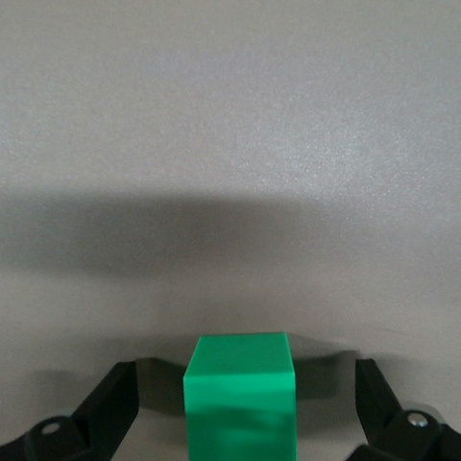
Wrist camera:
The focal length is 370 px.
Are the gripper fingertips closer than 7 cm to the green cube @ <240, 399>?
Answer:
yes
